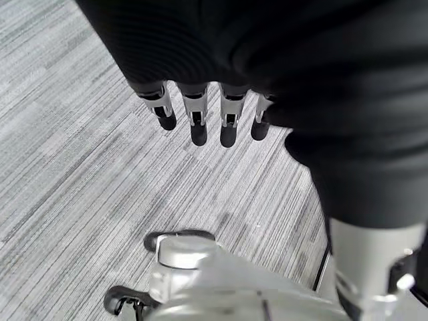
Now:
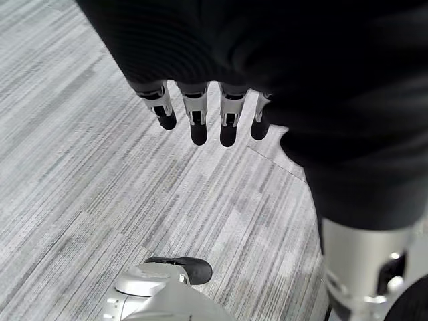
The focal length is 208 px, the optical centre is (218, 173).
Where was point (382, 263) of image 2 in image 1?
on the gripper
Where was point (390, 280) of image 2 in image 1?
on the gripper
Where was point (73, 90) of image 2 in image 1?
hidden
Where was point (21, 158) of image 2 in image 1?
[76, 60]
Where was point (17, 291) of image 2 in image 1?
[75, 170]
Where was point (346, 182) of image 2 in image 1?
on the gripper
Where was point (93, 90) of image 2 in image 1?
hidden
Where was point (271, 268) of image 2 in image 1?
[289, 181]
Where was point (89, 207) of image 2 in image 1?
[138, 110]
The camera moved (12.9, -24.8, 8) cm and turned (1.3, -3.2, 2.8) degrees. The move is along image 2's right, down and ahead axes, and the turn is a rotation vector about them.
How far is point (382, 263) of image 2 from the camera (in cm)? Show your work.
In image 1: it moves with the camera, so can't triangulate
Depth ≈ 7.0 cm
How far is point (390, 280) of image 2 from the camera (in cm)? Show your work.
In image 1: it moves with the camera, so can't triangulate
Depth ≈ 7.1 cm
